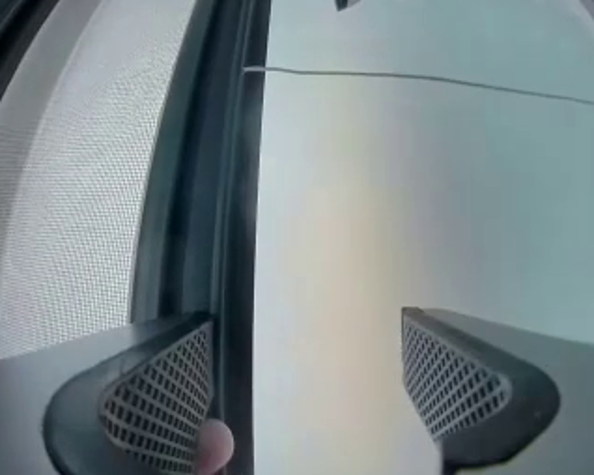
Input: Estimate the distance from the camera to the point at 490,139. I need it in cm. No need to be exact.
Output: about 20cm
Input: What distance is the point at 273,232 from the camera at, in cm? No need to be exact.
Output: about 19cm
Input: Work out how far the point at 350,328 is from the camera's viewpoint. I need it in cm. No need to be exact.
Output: about 18cm
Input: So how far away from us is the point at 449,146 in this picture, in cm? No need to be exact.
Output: about 20cm
